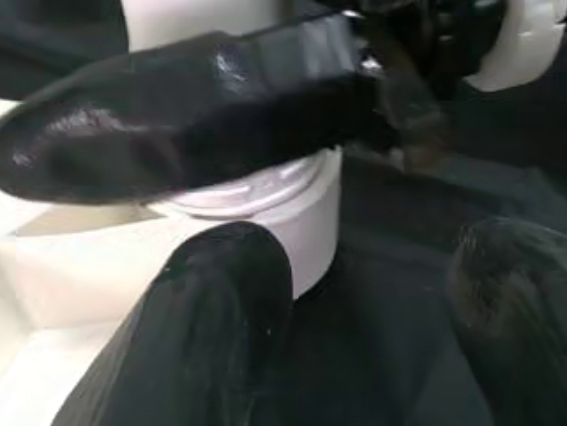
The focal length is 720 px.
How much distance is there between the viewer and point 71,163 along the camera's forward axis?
127 millimetres

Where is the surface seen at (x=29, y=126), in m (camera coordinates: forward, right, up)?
(0.126, -0.044, 0.015)

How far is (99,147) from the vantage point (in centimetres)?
12.4

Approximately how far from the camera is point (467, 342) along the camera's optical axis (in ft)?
0.313

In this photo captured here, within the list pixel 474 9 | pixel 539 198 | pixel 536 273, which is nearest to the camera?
pixel 536 273

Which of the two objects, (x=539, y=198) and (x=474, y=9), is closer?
(x=474, y=9)

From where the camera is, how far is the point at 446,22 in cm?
13.8

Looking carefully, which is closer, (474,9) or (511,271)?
(511,271)

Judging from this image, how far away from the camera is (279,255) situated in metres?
0.101

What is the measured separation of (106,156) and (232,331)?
61 mm

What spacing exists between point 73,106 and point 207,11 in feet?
0.115

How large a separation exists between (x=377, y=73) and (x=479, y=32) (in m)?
0.026

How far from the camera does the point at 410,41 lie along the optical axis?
0.145 m

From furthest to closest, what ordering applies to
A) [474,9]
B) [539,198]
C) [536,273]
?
[539,198] → [474,9] → [536,273]

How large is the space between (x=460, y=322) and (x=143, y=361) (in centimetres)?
4.8

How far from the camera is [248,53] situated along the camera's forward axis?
0.408 feet

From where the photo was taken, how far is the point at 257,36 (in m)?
0.127

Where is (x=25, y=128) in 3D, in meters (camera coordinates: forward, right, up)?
(0.127, -0.045, 0.015)

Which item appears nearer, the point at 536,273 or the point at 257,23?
the point at 536,273

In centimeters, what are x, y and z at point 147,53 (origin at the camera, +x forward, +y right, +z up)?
(12.6, -2.4, 2.8)

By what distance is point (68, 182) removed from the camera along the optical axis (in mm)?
130
